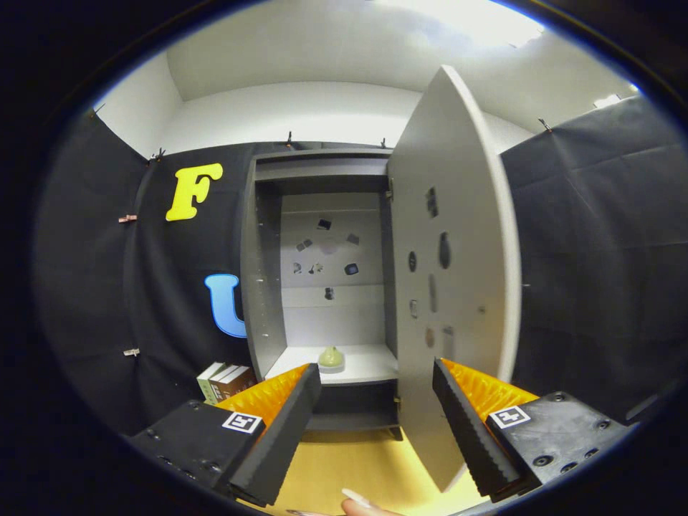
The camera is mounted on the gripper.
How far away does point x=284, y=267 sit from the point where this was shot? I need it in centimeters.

About 77.1 centimeters

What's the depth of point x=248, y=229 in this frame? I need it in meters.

About 0.533 meters

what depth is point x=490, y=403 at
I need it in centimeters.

About 7.2 centimeters

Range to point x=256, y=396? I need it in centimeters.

About 9.5 centimeters

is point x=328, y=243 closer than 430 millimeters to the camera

No

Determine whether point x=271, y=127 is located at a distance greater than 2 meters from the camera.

No

